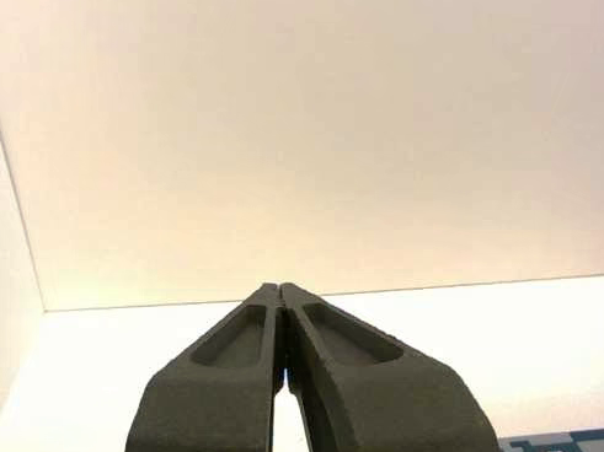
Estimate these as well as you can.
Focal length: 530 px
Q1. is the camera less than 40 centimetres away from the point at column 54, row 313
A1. No.

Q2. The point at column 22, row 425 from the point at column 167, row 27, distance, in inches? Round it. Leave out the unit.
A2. 17

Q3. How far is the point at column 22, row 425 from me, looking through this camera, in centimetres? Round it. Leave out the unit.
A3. 53

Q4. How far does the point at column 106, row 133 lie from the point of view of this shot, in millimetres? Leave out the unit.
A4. 586

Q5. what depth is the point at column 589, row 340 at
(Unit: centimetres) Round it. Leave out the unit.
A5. 64

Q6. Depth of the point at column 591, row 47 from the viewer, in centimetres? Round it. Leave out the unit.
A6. 61

